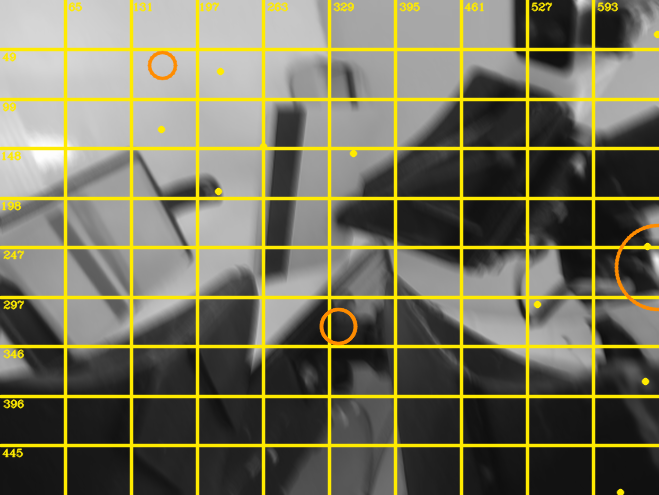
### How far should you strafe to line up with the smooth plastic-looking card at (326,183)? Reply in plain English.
Around 0.2cm to the right.

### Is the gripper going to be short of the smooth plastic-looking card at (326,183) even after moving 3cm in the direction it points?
yep

